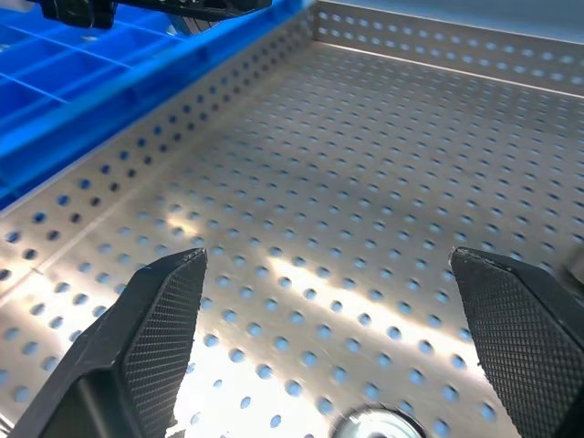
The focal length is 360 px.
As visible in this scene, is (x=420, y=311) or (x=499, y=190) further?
(x=499, y=190)

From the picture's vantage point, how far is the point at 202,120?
0.303 m

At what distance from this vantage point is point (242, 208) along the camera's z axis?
25.1 cm

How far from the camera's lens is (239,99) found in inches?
13.39

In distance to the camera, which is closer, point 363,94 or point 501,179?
point 501,179

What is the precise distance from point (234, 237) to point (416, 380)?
13.2cm

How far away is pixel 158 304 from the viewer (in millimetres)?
69

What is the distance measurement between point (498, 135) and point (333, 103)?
14.4 centimetres

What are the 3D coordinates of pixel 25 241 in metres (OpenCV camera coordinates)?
(-0.151, 0.014, 0.207)

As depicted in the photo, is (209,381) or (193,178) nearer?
(209,381)

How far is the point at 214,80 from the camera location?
0.300 metres

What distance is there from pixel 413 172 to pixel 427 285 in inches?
3.90

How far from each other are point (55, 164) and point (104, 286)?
86 millimetres

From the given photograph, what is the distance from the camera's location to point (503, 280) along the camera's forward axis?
79 millimetres

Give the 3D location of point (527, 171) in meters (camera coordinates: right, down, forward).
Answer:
(0.182, -0.035, 0.268)

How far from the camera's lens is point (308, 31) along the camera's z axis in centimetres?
41.0

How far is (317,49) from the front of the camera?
412 millimetres

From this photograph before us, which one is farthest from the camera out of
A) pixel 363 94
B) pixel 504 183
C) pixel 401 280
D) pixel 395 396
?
pixel 363 94

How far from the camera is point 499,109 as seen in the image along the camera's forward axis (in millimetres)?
326

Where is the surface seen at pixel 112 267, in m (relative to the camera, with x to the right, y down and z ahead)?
(-0.106, 0.031, 0.220)

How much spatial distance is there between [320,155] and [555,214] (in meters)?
0.169

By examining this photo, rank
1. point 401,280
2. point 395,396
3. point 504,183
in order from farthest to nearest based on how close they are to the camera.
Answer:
1. point 504,183
2. point 401,280
3. point 395,396
